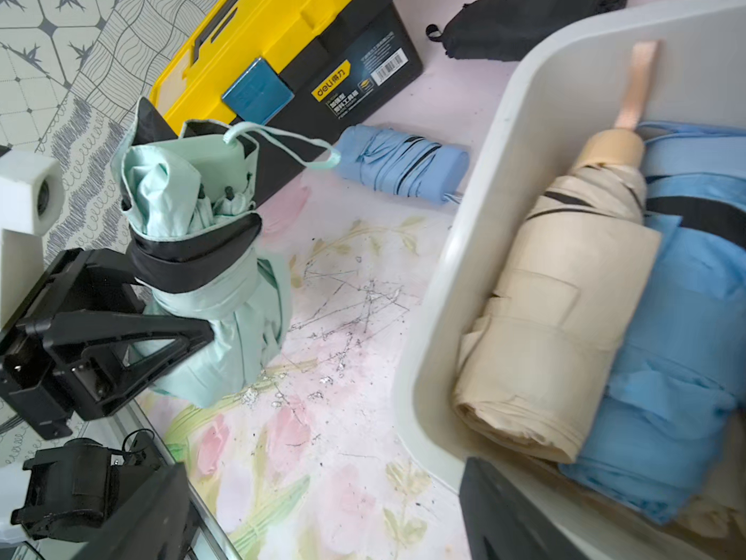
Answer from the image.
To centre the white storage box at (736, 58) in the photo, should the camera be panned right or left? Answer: right
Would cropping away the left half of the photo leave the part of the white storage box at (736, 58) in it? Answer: yes
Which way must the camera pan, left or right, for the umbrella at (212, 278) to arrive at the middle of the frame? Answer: left
